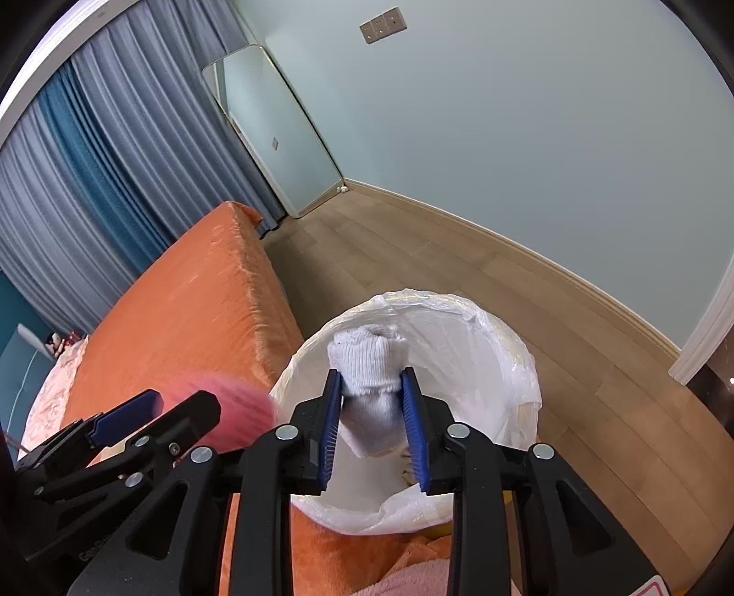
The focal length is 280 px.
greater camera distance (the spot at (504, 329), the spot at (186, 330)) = spot at (186, 330)
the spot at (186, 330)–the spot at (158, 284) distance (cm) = 62.2
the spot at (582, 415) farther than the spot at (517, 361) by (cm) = 32.3
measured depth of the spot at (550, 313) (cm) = 77.1
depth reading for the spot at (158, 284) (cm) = 95.1
